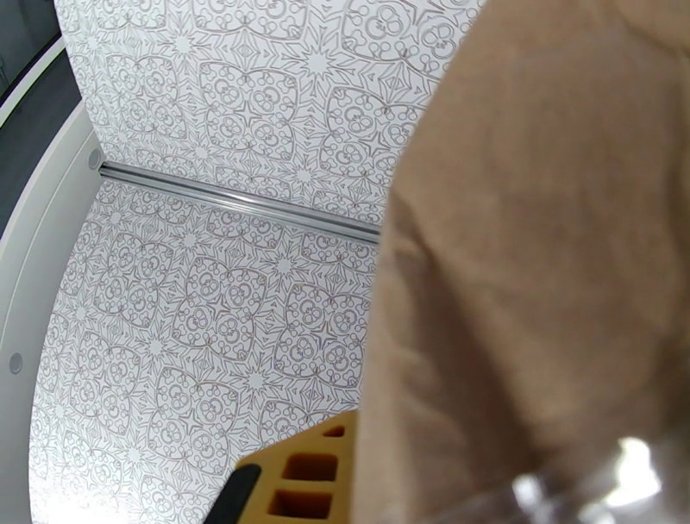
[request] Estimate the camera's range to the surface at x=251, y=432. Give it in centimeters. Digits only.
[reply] 55.5
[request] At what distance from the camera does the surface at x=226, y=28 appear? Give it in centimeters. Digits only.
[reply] 38.2
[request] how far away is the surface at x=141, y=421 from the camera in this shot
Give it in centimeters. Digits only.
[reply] 50.6
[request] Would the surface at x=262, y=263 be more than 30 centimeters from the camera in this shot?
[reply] Yes
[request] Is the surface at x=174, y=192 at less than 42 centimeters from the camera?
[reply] No
